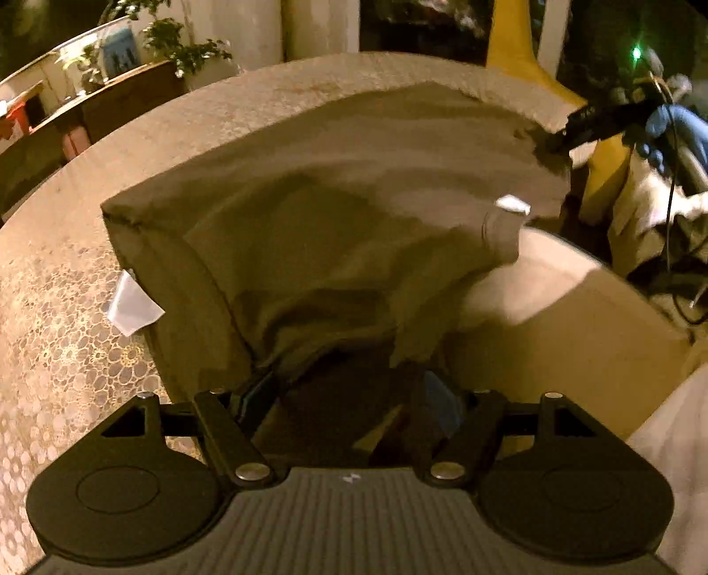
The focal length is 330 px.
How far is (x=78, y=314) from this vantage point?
20.3cm

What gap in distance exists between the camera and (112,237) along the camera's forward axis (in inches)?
9.75

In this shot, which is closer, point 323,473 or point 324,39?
point 323,473

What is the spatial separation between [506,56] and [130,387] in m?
1.35

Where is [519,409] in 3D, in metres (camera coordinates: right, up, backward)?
(0.053, -0.036, -0.091)

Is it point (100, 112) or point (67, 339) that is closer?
point (67, 339)

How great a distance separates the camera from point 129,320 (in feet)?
0.62

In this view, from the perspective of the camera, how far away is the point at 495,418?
0.273 feet

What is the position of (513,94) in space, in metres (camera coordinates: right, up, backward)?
(0.389, 0.481, -0.625)

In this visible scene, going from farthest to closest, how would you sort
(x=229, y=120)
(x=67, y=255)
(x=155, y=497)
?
1. (x=229, y=120)
2. (x=67, y=255)
3. (x=155, y=497)

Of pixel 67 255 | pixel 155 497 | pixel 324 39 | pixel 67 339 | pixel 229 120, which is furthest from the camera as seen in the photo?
pixel 324 39

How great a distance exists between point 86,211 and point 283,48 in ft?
6.50

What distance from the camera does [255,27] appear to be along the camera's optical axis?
130.2cm

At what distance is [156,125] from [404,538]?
63.7cm

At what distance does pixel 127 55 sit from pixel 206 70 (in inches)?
19.84

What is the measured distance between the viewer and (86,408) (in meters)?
0.16

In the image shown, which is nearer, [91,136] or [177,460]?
[177,460]

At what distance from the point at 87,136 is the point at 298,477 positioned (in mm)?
1720

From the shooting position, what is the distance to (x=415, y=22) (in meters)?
2.13

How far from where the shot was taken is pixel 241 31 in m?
1.31

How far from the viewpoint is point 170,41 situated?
1.17 m

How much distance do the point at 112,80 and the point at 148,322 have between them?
1.76 m

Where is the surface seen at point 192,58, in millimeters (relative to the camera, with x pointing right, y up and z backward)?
(-801, 1194, -1218)
